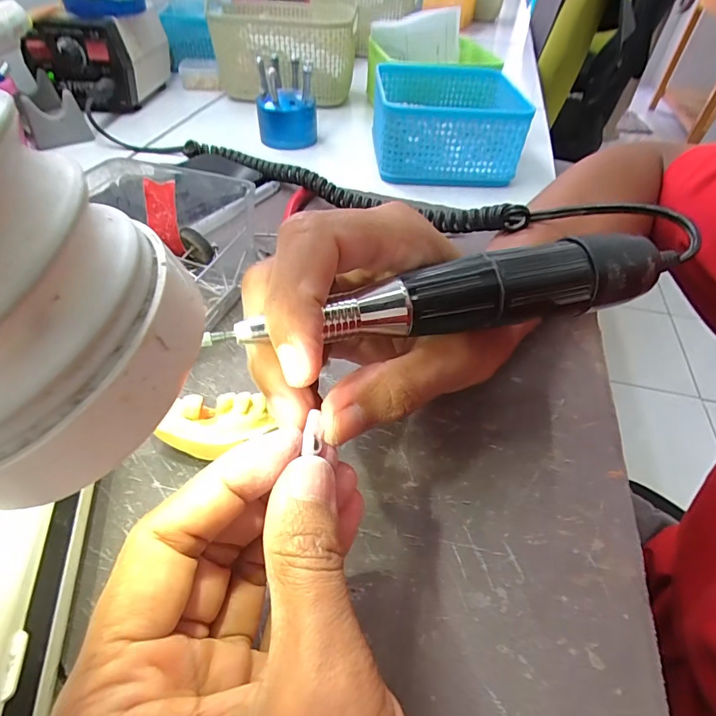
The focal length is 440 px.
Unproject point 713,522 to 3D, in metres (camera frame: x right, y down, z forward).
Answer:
(0.231, 0.107, 0.281)

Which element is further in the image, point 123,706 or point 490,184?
point 490,184

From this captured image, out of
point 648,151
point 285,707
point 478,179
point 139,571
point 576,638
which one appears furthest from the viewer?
point 478,179

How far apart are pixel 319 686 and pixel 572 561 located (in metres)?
0.131

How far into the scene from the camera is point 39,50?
17.60 inches

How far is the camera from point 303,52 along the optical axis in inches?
19.02

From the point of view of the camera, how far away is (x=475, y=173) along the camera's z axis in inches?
15.78

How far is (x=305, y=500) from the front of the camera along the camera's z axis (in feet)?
0.383

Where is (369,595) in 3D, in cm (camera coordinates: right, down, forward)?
(0.4, 8.8, 16.0)

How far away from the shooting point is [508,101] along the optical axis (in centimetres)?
46.8

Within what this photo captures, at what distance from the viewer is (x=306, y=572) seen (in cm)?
10.2

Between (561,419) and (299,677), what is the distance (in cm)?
18.2

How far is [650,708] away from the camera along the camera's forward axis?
0.457 feet

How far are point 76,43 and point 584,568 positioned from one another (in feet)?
1.972

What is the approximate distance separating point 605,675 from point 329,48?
0.573 meters

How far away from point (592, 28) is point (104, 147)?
814 millimetres

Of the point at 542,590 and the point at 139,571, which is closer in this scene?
the point at 139,571

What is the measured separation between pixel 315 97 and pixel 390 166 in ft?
0.657

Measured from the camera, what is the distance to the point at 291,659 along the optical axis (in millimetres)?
88

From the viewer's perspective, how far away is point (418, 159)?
393 millimetres

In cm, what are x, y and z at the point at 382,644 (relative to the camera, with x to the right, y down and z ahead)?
(0.9, 9.9, 14.9)

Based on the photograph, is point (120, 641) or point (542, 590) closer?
point (120, 641)

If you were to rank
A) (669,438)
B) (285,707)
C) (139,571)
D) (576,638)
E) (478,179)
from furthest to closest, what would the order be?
(669,438) > (478,179) > (576,638) > (139,571) > (285,707)
